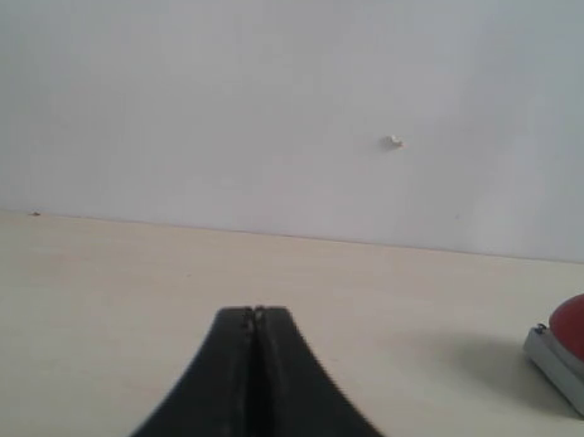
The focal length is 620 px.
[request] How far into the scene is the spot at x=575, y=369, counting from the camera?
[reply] 19.3 in
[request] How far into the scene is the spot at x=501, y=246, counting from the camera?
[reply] 28.2 in
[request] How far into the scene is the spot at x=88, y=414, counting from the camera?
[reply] 16.3 in
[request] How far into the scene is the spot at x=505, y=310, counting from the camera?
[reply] 24.2 in
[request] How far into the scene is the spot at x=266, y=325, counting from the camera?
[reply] 4.2 in
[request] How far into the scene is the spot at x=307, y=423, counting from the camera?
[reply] 3.1 in
